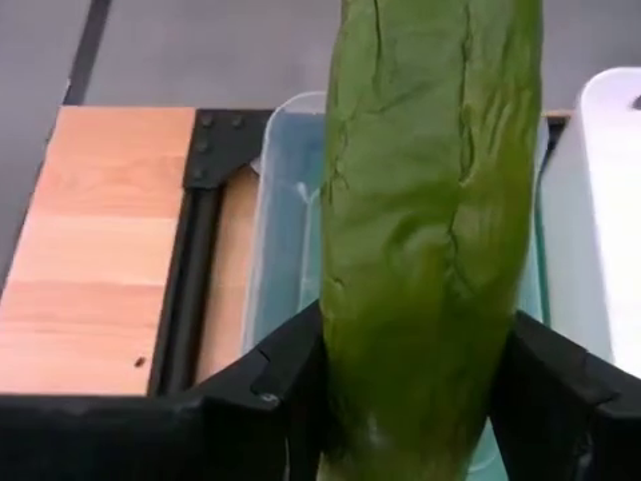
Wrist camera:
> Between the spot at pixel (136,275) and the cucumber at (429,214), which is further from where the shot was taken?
the spot at pixel (136,275)
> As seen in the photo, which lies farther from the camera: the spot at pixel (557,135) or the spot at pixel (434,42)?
the spot at pixel (557,135)
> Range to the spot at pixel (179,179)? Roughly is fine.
0.30 metres
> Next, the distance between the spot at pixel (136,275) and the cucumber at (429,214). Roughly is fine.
0.25 metres
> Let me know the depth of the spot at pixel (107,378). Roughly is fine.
0.26 metres
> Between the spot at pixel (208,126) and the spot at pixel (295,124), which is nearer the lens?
the spot at pixel (295,124)
